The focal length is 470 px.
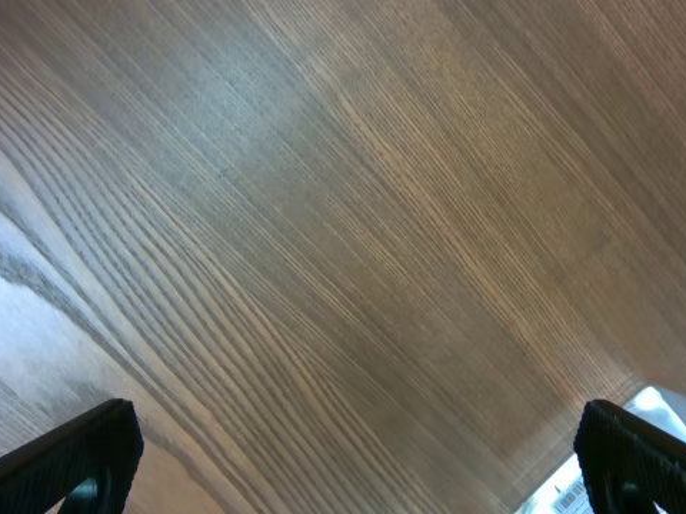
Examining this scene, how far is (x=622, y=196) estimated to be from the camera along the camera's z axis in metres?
0.328

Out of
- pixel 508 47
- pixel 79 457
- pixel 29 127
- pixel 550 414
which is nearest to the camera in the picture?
pixel 79 457

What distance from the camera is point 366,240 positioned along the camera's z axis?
1.022ft

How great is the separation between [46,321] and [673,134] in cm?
44.9

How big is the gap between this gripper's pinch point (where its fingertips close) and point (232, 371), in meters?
0.231

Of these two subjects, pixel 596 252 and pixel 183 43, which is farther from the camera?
pixel 596 252

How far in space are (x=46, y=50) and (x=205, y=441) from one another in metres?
0.263

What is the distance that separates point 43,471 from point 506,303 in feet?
0.991

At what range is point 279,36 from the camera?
11.64 inches

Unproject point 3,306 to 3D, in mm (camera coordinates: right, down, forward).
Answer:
(-209, 30, 292)

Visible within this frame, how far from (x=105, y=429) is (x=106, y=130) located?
0.829 ft

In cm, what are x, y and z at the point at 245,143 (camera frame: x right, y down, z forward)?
(-6.2, -7.2, 29.9)

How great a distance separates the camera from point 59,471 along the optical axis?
0.074 metres

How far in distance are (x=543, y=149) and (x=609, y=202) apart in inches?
2.53

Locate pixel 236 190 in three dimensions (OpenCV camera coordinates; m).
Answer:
(-0.068, -0.042, 0.300)

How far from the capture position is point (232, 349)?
0.308m

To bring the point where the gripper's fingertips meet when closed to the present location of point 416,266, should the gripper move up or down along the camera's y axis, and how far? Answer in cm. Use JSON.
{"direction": "up", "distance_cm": 2.8}

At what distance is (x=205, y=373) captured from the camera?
30.8 cm

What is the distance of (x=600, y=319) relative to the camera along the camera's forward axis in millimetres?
334

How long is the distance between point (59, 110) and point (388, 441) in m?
0.301

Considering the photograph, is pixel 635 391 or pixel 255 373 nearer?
pixel 255 373

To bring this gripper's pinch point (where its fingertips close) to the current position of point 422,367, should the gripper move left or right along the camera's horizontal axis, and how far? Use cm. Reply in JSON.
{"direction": "right", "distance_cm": 5.3}

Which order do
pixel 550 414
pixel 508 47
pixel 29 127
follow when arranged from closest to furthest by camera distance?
pixel 29 127
pixel 508 47
pixel 550 414

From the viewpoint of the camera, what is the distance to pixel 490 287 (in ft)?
1.061

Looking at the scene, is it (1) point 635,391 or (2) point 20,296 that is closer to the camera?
(2) point 20,296

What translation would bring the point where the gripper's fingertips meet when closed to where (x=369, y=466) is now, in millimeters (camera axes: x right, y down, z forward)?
(16, 113, 230)

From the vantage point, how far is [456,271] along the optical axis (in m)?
0.320
